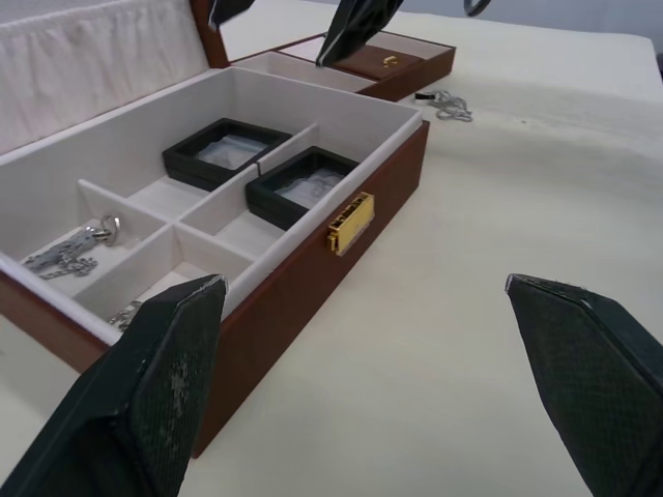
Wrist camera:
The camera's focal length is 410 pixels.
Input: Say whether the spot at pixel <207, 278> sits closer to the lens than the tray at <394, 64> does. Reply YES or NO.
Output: YES
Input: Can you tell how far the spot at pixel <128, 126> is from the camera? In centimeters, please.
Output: 26 centimeters
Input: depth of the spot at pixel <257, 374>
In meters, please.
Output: 0.18 meters
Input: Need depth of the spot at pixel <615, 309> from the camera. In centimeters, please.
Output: 7 centimeters
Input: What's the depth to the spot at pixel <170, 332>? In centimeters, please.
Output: 7 centimeters
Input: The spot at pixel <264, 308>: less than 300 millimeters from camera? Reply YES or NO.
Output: YES
